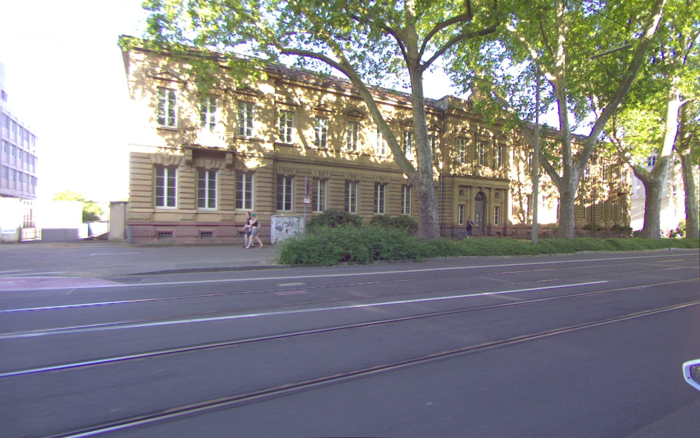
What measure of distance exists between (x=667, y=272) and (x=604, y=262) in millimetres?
2594

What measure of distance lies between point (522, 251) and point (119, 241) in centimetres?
1983

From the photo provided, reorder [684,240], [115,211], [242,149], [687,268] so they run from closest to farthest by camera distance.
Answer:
[687,268], [115,211], [242,149], [684,240]

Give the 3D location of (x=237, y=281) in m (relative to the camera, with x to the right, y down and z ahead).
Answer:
(-2.64, 1.32, 8.26)

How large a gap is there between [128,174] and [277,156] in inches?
329

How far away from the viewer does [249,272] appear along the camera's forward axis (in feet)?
32.4

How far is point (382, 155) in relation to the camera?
27323mm

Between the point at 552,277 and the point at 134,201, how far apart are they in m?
19.6

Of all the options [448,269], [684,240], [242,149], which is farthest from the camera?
[684,240]

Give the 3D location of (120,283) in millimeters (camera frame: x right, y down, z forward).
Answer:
(-5047, 1293, 7814)

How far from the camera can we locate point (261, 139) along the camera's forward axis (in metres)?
22.4

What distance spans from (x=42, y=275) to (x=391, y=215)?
64.9ft

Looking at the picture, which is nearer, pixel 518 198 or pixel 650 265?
pixel 650 265

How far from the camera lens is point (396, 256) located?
13949 millimetres

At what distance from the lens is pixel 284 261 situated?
11957mm

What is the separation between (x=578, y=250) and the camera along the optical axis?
776 inches

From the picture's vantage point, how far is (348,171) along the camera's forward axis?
2591 cm

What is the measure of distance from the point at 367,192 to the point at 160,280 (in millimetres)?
19496

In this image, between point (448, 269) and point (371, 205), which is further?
point (371, 205)

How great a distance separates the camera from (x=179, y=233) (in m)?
20.2

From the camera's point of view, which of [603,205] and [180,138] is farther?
[603,205]

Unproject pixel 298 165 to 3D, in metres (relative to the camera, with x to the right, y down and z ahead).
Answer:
(-3.65, -3.64, 24.10)

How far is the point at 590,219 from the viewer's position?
41.0 m
